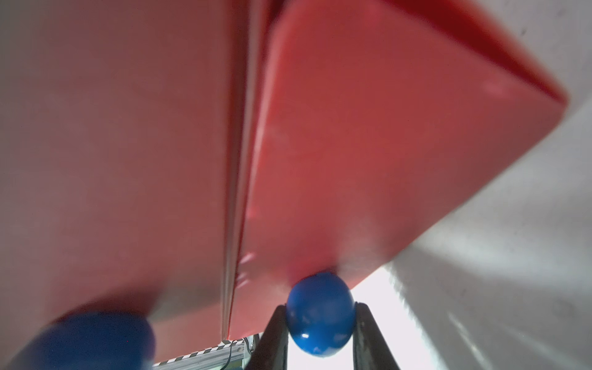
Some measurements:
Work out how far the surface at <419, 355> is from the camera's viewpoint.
around 8.8 centimetres
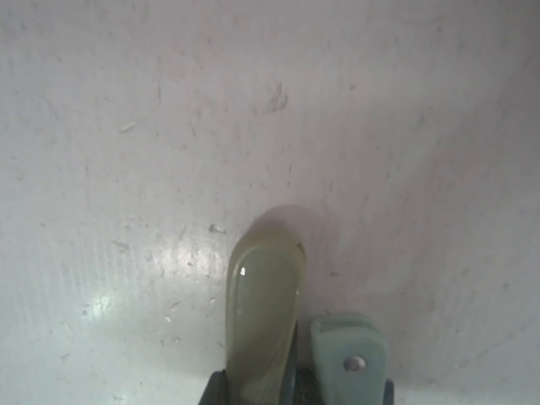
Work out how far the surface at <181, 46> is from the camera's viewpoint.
around 7.1 centimetres
